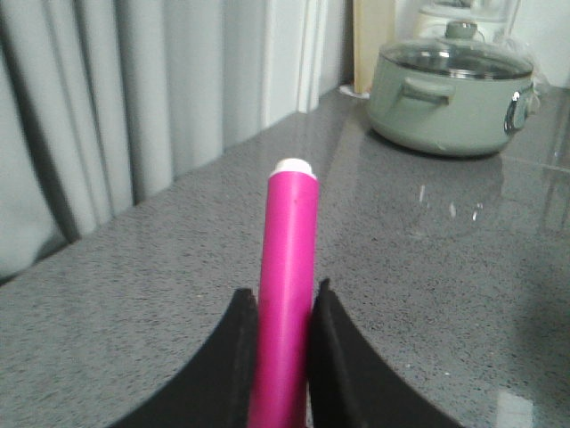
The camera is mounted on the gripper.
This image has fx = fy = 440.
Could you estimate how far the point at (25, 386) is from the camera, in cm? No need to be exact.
31 cm

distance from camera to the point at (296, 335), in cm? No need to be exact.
11 cm

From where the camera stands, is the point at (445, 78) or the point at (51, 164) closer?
The point at (51, 164)

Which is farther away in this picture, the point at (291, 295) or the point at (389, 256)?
The point at (389, 256)

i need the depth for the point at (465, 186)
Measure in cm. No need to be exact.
60 cm

